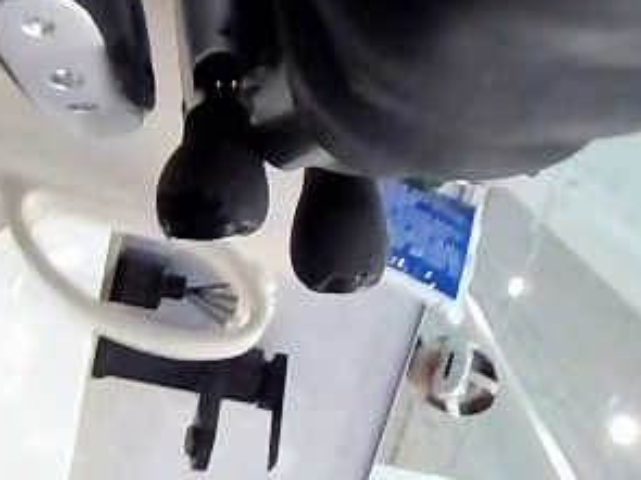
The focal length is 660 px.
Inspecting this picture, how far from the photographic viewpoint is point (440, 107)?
7.2 cm

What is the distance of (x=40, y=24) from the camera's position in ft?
0.311

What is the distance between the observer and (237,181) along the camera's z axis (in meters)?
0.115

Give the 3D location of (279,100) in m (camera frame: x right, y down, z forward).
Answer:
(-0.007, -0.024, 0.115)

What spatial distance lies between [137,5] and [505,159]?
0.210 feet

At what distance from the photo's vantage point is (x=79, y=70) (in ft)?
0.352

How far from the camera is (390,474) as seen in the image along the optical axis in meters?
0.772

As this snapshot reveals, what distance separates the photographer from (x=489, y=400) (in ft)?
2.479

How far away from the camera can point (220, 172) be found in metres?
0.115

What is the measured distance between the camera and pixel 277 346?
683mm

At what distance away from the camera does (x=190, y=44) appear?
128 mm

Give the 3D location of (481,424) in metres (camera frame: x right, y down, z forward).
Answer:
(0.179, 0.205, 0.767)

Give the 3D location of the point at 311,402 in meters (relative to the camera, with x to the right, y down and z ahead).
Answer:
(-0.010, 0.170, 0.718)
